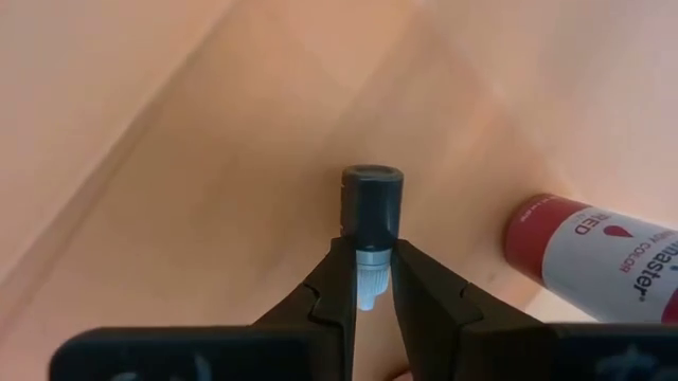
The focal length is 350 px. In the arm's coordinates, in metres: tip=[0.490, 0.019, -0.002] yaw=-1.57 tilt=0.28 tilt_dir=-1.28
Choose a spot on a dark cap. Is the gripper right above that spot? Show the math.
Dark cap: at (372, 201)
Going straight down, the gripper lands at: (374, 251)
Error right in the picture ≈ -0.005 m
Error up in the picture ≈ 0.020 m
Picture right, in the arm's axes = (cos(yaw), sin(yaw)) = (cos(-1.57), sin(-1.57)) = (0.001, -1.000)
Picture up, in the arm's axes = (-sin(yaw), cos(yaw)) = (1.000, 0.001)
Move = error right × picture right + error up × picture up = -0.005 × (0.001, -1.000) + 0.020 × (1.000, 0.001) = (0.020, 0.005) m
New position = tip + move = (0.490, 0.019) + (0.020, 0.005) = (0.510, 0.024) m
Length of the move = √(0.020² + 0.005²) = 0.021 m
Lined up (within 0.02 m)? 0.021 ≥ 0.02, so no
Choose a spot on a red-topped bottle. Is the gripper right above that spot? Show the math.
Red-topped bottle: at (588, 254)
Going straight down, the gripper lands at: (374, 251)
Error right in the picture ≈ 0.059 m
Error up in the picture ≈ 0.002 m
Picture right, in the arm's axes = (cos(yaw), sin(yaw)) = (cos(-1.57), sin(-1.57)) = (0.001, -1.000)
Picture up, in the arm's axes = (-sin(yaw), cos(yaw)) = (1.000, 0.001)
Move = error right × picture right + error up × picture up = 0.059 × (0.001, -1.000) + 0.002 × (1.000, 0.001) = (0.002, -0.059) m
New position = tip + move = (0.490, 0.019) + (0.002, -0.059) = (0.492, -0.040) m
Length of the move = √(0.002² + (-0.059)²) = 0.059 m
Lined up (within 0.02 m)? 0.059 ≥ 0.02, so no
